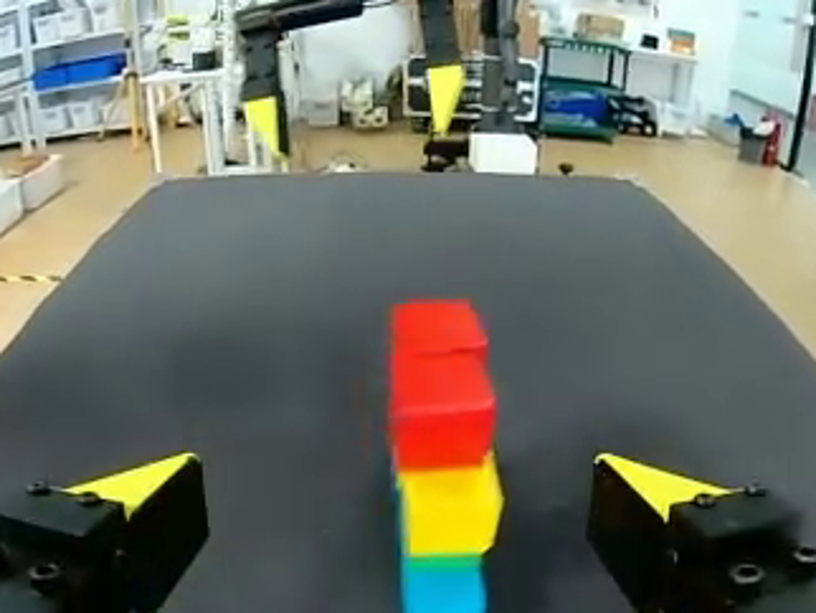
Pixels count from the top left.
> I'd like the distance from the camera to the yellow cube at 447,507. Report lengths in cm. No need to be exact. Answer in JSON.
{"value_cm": 17}
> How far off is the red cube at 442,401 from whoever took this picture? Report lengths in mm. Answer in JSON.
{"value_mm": 164}
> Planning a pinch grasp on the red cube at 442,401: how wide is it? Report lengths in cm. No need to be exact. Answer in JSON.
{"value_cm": 3}
